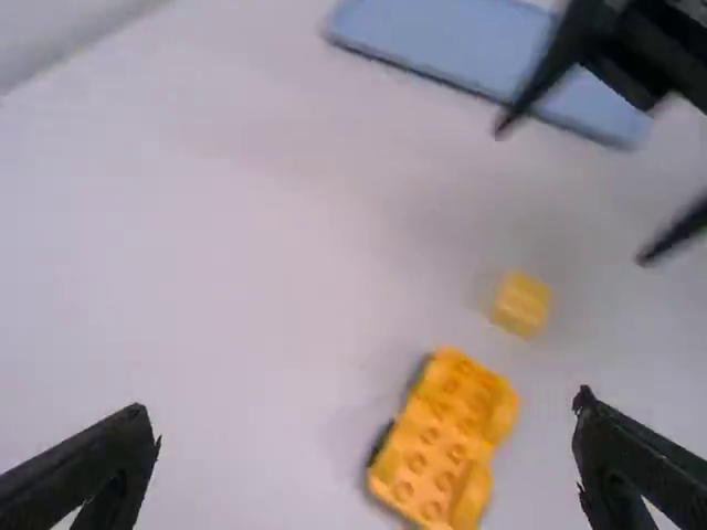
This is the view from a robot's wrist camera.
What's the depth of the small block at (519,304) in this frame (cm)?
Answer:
30.1 centimetres
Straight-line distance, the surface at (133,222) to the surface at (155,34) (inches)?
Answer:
10.5 inches
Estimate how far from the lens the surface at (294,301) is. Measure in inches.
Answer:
11.6 inches
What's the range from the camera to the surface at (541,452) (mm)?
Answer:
262 millimetres
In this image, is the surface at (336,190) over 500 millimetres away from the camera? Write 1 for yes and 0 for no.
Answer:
0
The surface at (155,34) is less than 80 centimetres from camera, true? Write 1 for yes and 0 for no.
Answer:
1
